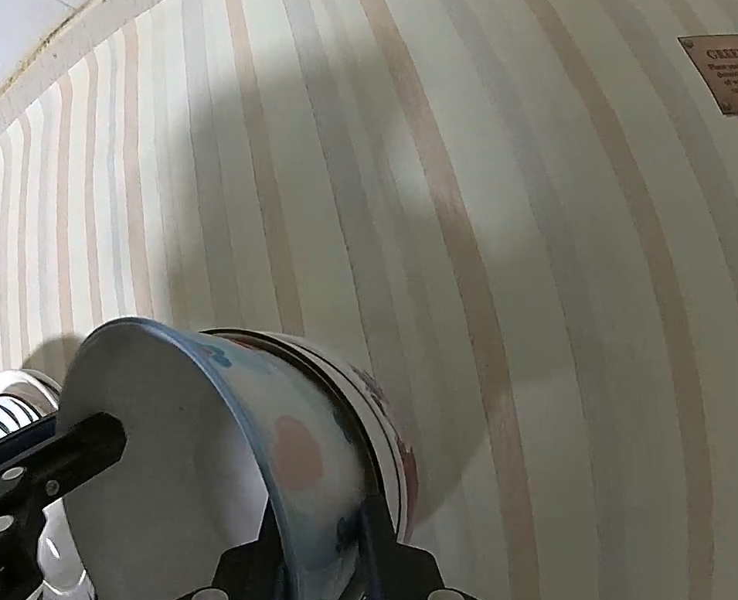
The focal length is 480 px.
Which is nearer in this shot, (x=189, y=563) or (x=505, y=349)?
(x=189, y=563)

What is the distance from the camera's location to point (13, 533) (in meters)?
0.081

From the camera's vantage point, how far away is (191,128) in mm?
263

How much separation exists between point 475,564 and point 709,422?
118 mm

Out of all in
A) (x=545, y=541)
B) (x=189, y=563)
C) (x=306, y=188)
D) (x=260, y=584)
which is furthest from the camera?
(x=306, y=188)

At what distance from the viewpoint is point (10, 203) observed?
1.107ft

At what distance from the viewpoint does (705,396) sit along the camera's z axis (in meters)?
0.158

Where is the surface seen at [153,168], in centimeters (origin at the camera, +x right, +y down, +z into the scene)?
(-13.0, -8.7, 27.0)

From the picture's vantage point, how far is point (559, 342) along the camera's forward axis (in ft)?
0.599

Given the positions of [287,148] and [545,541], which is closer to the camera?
[545,541]

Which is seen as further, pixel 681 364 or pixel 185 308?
pixel 185 308

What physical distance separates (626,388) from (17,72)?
49.0 cm

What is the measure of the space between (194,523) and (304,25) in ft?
0.854

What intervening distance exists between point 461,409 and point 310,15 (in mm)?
230

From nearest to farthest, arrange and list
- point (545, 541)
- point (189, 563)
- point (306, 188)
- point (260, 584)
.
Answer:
point (260, 584)
point (189, 563)
point (545, 541)
point (306, 188)

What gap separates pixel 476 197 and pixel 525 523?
139 millimetres

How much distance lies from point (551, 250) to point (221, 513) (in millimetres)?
164

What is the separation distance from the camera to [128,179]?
0.910 ft

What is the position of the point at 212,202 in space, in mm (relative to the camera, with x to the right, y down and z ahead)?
(-84, -55, 249)

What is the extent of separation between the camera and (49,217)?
1.011 feet

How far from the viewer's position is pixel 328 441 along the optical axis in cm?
11.3

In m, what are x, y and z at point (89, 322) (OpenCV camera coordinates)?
(-0.182, 0.009, 0.276)

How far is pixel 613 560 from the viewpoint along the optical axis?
160mm
